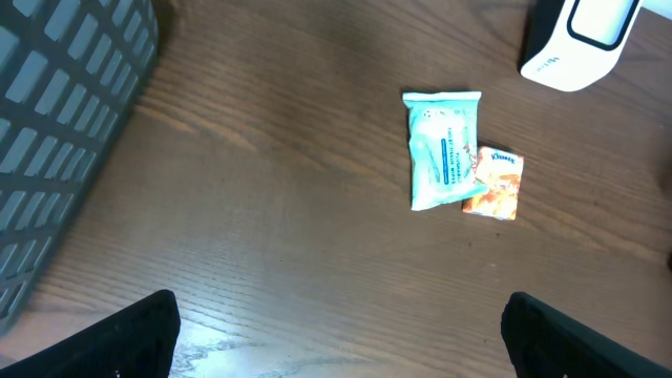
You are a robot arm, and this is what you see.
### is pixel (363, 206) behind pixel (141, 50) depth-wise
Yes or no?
yes

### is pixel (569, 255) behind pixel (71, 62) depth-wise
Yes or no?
yes

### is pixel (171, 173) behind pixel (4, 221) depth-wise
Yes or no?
yes

